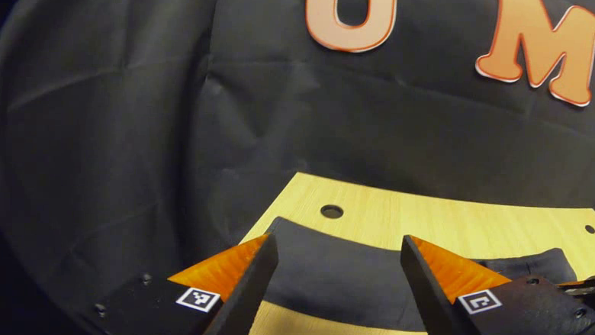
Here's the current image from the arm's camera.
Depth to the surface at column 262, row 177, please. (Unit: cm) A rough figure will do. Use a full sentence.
The depth of the surface at column 262, row 177 is 72 centimetres.
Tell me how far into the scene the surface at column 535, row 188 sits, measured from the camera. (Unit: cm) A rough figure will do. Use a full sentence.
From the lens, the surface at column 535, row 188 is about 48 centimetres away.
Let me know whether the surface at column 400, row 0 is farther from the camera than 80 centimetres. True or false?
False.
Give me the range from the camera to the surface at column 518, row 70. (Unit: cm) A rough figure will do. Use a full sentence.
The camera sees the surface at column 518, row 70 at a depth of 33 centimetres.
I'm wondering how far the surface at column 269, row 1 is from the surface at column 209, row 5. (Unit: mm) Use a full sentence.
The straight-line distance between the surface at column 209, row 5 and the surface at column 269, row 1 is 176 millimetres.
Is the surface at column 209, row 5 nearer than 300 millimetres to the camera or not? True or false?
False.
